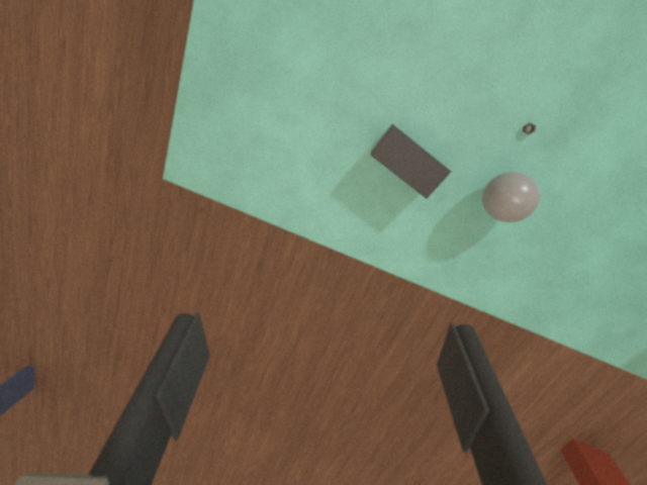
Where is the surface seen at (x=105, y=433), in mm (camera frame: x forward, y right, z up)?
(1711, -1137, -1000)

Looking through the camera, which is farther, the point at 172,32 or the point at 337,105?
the point at 172,32

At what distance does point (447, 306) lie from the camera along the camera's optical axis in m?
1.153

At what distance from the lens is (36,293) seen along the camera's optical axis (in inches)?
55.69

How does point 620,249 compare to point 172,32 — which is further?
point 172,32

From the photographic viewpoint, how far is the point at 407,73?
322 mm

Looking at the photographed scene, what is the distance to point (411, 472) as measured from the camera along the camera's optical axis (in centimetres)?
148.5

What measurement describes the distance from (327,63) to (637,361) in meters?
0.504

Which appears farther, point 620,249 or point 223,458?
point 223,458

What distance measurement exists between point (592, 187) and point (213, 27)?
0.419 m

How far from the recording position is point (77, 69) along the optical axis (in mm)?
1035

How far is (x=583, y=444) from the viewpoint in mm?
1275

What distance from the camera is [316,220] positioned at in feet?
1.288

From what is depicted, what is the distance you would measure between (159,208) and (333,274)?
0.666 meters

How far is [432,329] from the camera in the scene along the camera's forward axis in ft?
3.924

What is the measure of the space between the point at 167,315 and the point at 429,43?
137.3 cm

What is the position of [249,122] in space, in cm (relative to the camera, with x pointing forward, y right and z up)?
(36.2, -8.2, 13.2)
